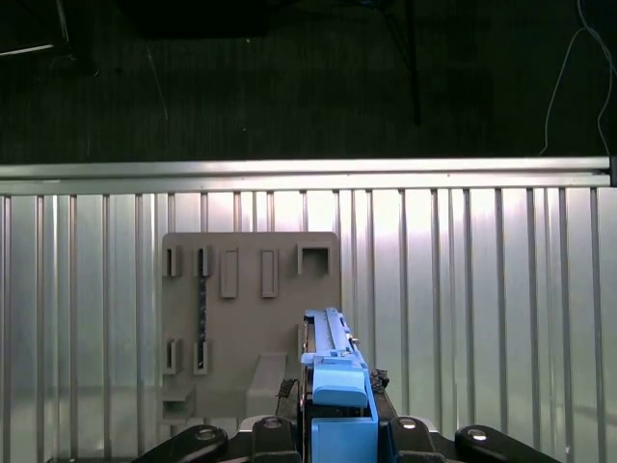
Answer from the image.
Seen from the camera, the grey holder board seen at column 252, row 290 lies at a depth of 44.4 cm.
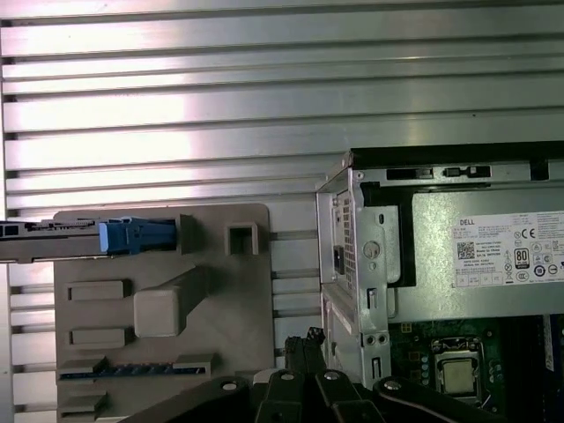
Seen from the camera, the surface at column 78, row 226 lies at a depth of 20.3 cm.
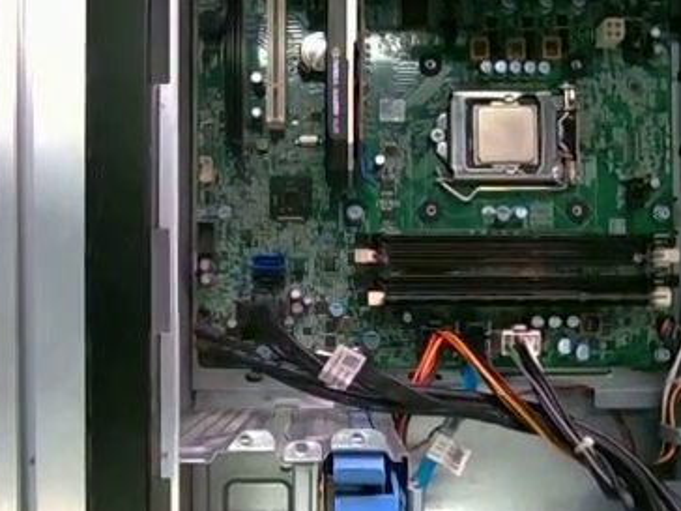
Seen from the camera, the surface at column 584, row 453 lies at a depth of 31.3 cm.
